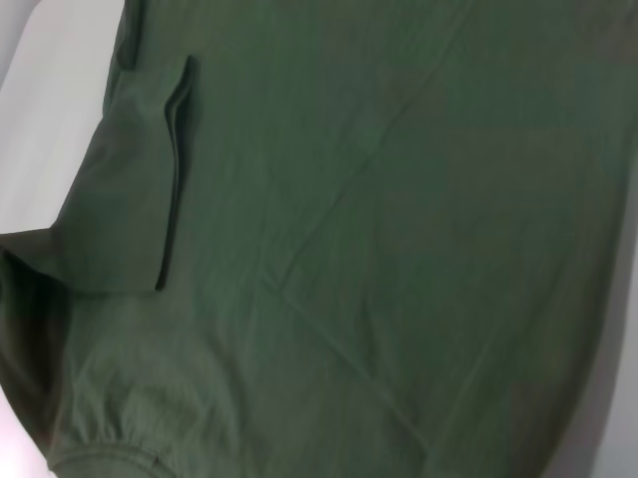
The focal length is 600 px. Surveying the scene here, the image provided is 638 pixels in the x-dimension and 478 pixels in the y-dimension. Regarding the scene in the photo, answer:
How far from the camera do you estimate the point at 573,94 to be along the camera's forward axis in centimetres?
23.2

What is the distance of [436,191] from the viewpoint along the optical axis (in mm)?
263

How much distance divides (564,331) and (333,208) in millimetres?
131

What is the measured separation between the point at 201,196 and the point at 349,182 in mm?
127

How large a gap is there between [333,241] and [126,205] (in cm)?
21.5

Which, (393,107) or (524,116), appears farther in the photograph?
(393,107)

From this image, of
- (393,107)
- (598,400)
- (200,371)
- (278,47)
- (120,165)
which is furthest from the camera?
(120,165)

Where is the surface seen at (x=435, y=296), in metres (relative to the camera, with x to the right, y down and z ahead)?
(0.045, 0.023, 0.247)

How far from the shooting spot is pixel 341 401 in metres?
0.262

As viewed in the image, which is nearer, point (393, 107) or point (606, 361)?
point (606, 361)

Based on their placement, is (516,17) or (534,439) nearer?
(534,439)

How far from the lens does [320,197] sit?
0.312 metres

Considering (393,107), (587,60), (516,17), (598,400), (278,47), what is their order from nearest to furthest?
(598,400) < (587,60) < (516,17) < (393,107) < (278,47)

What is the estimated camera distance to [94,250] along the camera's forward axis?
1.492ft

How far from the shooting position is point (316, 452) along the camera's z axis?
0.862ft

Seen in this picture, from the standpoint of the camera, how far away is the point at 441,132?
10.66 inches

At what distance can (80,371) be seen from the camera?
422 mm

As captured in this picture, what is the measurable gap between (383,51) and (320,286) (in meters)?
0.126

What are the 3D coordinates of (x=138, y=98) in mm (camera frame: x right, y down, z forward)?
(-144, -110, 469)

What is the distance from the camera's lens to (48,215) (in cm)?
56.3

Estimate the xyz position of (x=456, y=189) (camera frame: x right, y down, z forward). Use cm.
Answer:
(5.6, -2.2, 25.6)

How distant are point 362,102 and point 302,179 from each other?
0.170 feet

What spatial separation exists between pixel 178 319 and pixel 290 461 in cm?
12.9
